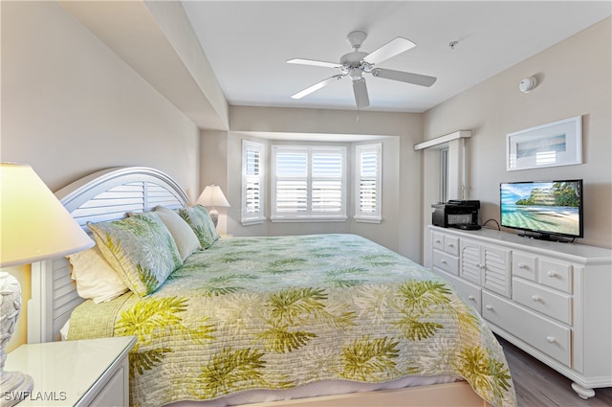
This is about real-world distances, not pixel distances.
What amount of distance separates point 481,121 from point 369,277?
278 cm

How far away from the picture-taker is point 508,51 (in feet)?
8.77

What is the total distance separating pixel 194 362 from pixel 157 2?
1.83 metres

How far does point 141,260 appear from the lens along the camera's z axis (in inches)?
57.8

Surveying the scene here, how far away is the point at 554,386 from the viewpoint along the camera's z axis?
1.96m

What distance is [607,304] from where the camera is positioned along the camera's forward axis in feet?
6.05

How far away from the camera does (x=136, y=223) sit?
166 centimetres

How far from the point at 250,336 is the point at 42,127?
134 centimetres

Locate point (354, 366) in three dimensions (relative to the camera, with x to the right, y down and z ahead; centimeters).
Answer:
(24, 80, 142)

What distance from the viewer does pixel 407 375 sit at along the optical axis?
57.8 inches

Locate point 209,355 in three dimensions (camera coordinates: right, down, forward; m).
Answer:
(-0.44, 0.69, 1.32)

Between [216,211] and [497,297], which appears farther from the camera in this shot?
[216,211]

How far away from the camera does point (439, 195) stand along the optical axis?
4629mm

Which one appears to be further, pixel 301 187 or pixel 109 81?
pixel 301 187

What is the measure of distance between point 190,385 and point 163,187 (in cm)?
188

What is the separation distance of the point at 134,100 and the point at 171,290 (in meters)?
1.52

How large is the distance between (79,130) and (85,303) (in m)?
0.90

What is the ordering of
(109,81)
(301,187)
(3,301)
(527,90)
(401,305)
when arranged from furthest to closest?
(301,187) > (527,90) > (109,81) > (401,305) > (3,301)

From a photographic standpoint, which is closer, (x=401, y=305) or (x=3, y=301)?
(x=3, y=301)

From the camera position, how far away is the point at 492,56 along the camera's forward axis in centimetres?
277

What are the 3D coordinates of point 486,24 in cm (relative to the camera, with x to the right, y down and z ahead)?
(140, -139, 226)

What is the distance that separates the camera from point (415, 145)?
4.63 metres

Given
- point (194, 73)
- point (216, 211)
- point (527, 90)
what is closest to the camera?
point (194, 73)
